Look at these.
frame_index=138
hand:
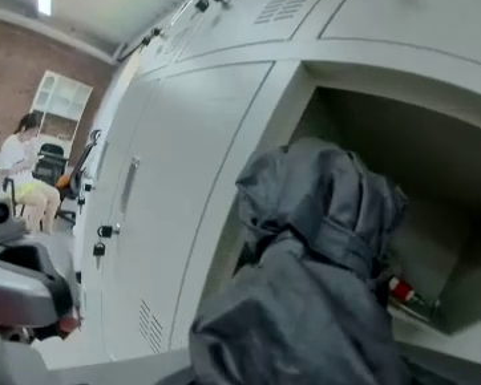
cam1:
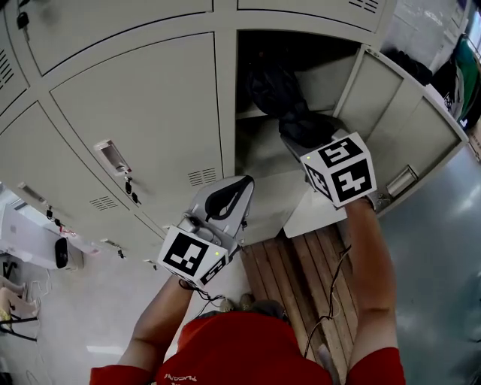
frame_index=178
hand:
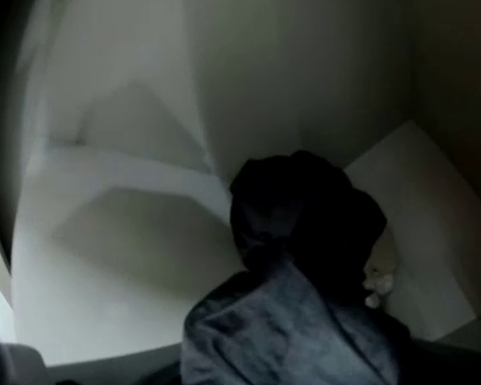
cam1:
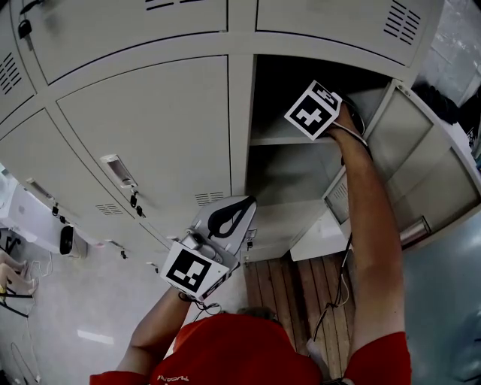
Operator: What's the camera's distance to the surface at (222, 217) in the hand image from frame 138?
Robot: Roughly 0.176 metres.
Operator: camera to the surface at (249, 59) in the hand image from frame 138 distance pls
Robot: Around 0.213 metres.
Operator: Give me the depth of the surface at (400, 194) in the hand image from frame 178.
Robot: Approximately 0.218 metres.
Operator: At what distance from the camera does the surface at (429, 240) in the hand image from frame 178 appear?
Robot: The depth is 0.180 metres.
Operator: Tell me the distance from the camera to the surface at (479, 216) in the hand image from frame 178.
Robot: About 0.137 metres.
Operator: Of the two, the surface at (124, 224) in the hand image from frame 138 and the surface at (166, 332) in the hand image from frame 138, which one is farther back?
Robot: The surface at (124, 224) in the hand image from frame 138 is more distant.
